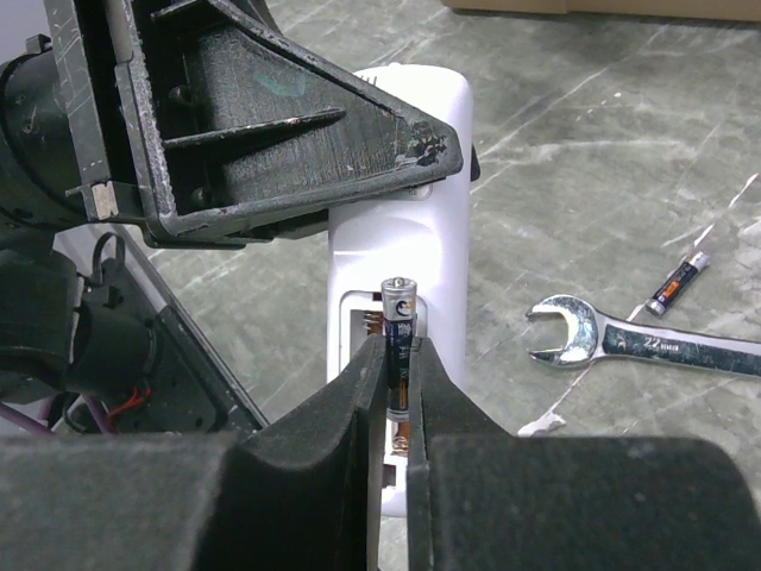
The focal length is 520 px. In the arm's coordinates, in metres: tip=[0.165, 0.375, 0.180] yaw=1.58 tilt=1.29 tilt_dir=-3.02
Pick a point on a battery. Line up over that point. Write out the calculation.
Battery: pixel (695, 262)
Where the gripper would land: (514, 423)
Error right in the picture ~ 0.108 m
Error up in the picture ~ 0.081 m
Picture right, in the arm's axes = (cos(yaw), sin(yaw)) = (cos(1.58), sin(1.58)) = (-0.009, 1.000)
Picture up, in the arm's axes = (-sin(yaw), cos(yaw)) = (-1.000, -0.009)
Move = error right * picture right + error up * picture up = 0.108 * (-0.009, 1.000) + 0.081 * (-1.000, -0.009) = (-0.082, 0.107) m
Target = tip + move = (0.165, 0.375) + (-0.082, 0.107) = (0.083, 0.482) m
Length of the move = sqrt((-0.082)**2 + 0.107**2) = 0.135 m
Lined up before the move (within 0.02 m)? 0.135 >= 0.02, so no
